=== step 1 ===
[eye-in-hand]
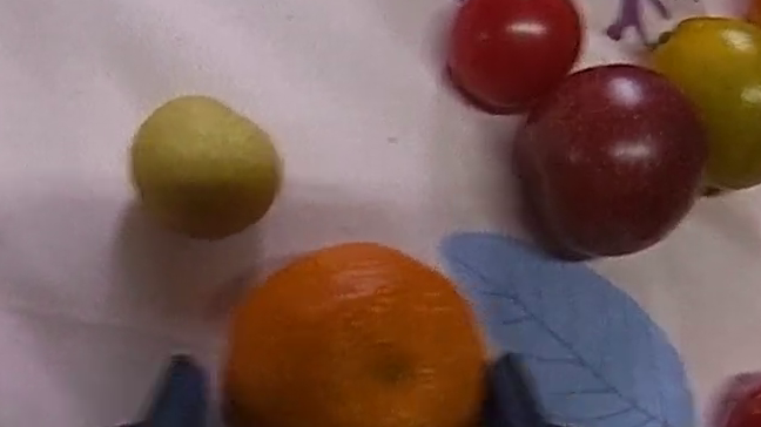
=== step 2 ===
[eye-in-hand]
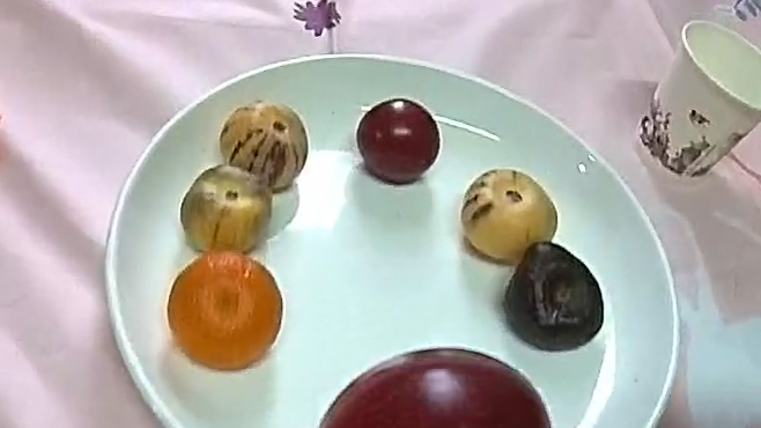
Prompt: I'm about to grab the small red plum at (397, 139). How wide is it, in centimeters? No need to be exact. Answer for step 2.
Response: 4 cm

